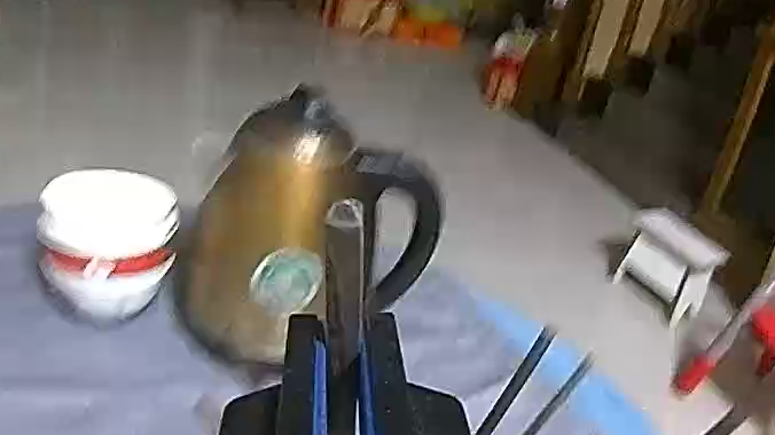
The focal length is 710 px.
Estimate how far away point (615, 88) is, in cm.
323.5
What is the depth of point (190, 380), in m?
0.56
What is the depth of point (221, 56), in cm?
338.7
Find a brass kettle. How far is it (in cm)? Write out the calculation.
Location: (250, 275)
Edges: (220, 352), (368, 148)
Size in pixels = sqrt((368 - 220)^2 + (352 - 148)^2) = 252 px
Real size: about 21.2 cm
Depth = focal length * real size / size in pixels = 710 * 21.2 / 252 = 59.7 cm
